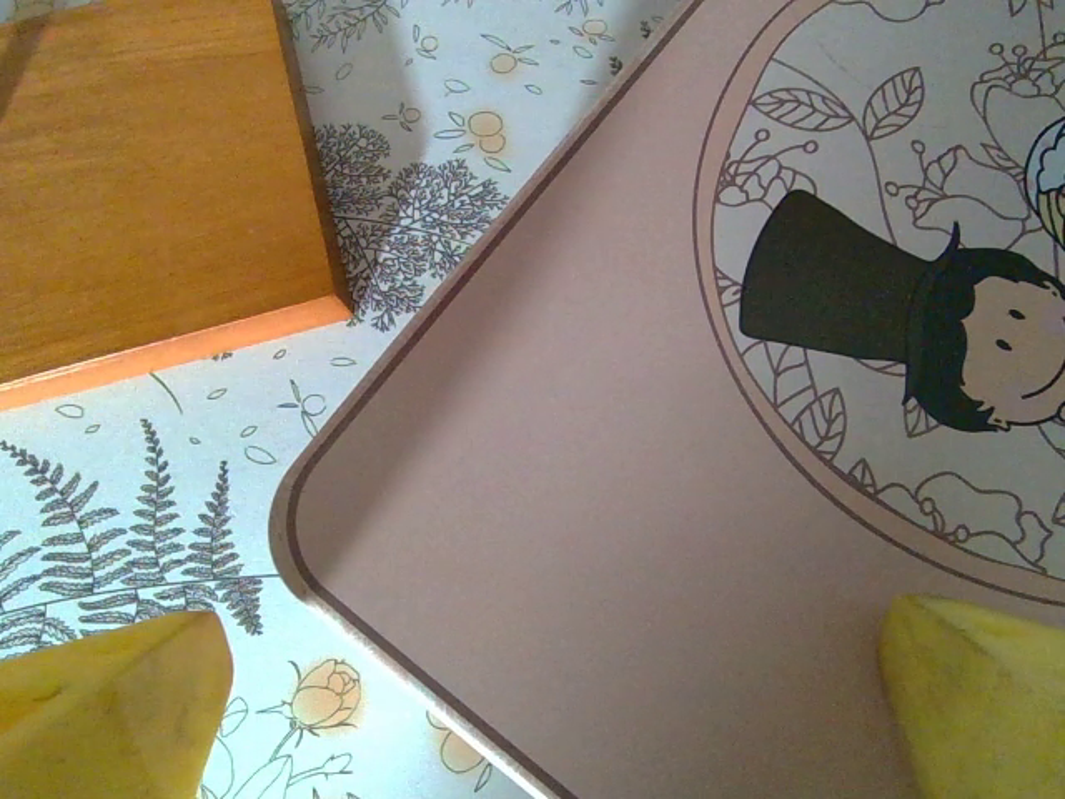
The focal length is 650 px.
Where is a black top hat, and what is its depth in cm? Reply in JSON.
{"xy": [826, 287], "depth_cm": 10.8}
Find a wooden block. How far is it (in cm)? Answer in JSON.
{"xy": [163, 212], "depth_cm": 18.7}
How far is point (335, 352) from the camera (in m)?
0.195
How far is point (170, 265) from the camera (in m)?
0.183
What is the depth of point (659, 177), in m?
0.113
